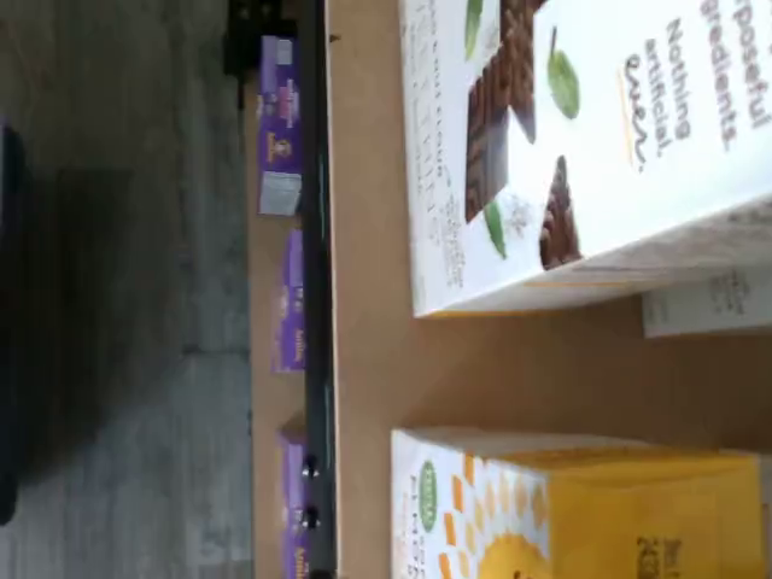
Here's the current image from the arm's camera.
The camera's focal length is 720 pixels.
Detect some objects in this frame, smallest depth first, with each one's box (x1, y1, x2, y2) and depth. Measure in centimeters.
white snack box: [400, 0, 772, 316]; 11.8 cm
yellow and white box: [392, 429, 766, 579]; 17.1 cm
white snack box: [643, 267, 772, 338]; 23.6 cm
purple box: [280, 429, 309, 579]; 67.9 cm
purple box: [273, 229, 305, 373]; 71.1 cm
purple box: [258, 36, 302, 216]; 72.2 cm

